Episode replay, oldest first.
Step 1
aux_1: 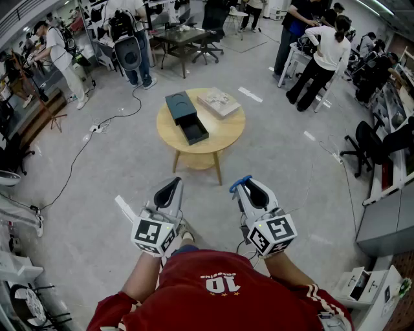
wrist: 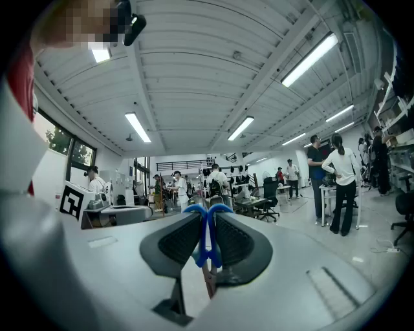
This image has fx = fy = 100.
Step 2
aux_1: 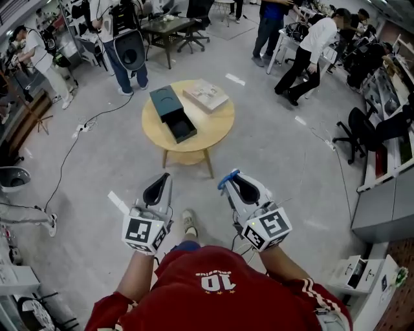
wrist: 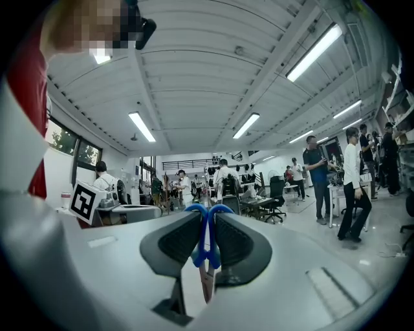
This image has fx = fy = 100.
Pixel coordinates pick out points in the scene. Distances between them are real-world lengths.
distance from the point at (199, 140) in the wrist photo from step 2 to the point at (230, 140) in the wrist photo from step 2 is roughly 1.29 m
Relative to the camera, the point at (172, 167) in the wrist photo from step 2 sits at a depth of 4.44 m.
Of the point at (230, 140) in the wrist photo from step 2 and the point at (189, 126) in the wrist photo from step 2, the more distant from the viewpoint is the point at (230, 140) in the wrist photo from step 2.
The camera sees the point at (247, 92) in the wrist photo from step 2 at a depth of 1.60 m.
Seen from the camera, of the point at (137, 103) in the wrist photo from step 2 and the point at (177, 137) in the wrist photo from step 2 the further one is the point at (177, 137) in the wrist photo from step 2.
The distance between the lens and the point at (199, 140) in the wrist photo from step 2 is 3.62 m.
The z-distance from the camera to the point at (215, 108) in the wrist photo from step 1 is 2.07 m.
